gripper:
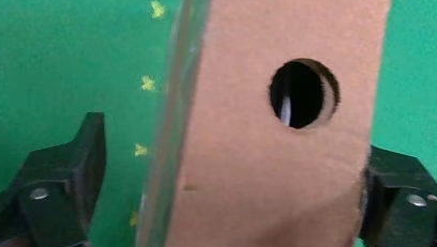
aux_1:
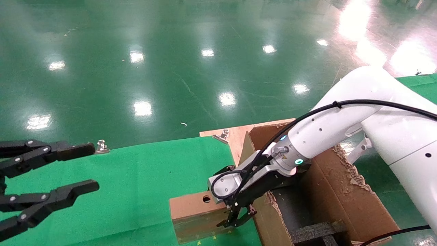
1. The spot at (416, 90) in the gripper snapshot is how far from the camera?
Roughly 41.4 cm from the viewpoint.
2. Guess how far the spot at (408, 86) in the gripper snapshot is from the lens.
Maybe 41.4 cm.
